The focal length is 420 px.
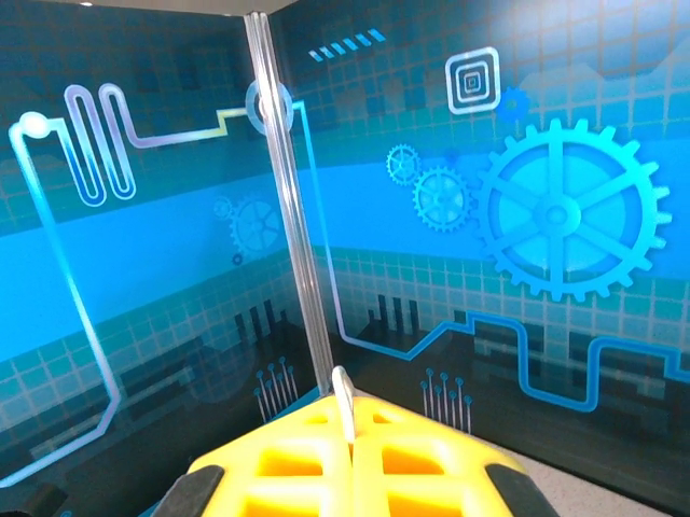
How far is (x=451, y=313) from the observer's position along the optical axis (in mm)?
853

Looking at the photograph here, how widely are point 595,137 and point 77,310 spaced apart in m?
0.873

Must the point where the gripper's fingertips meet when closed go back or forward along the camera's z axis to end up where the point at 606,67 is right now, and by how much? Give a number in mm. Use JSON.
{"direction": "forward", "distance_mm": 457}

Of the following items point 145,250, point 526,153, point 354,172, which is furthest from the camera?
point 354,172

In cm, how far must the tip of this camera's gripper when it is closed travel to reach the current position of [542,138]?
65.3

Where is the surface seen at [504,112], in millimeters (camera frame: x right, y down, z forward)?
(246, -236, 657)

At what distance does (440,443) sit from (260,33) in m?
1.017

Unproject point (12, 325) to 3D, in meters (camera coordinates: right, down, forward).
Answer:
(-0.534, 0.101, 0.668)

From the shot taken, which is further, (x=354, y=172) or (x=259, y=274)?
(x=259, y=274)

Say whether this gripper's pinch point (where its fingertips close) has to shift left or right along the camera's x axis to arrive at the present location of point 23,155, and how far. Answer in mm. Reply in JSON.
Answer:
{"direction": "left", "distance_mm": 510}

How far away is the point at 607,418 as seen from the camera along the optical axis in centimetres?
70.0

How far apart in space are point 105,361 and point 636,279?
89.8 cm

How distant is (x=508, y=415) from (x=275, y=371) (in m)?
0.559

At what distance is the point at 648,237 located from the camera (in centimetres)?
58.2

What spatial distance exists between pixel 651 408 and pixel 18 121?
1.080 metres

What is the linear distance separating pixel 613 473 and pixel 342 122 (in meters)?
0.823

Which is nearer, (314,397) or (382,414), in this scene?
(382,414)

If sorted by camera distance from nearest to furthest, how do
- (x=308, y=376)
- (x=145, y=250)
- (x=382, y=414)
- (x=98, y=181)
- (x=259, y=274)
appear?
(x=382, y=414)
(x=98, y=181)
(x=145, y=250)
(x=259, y=274)
(x=308, y=376)

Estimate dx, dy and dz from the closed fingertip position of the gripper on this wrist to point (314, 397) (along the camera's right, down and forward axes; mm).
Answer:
(-91, 341, 1079)

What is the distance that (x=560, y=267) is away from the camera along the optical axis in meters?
0.678

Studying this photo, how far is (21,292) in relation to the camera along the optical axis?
2.204 feet

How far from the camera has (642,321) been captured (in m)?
0.621

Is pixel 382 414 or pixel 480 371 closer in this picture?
pixel 382 414

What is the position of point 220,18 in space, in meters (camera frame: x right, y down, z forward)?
(-0.262, -0.507, 0.868)

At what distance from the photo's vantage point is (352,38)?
0.792 meters

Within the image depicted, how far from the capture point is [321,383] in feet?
3.895

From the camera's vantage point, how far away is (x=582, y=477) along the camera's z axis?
761 millimetres
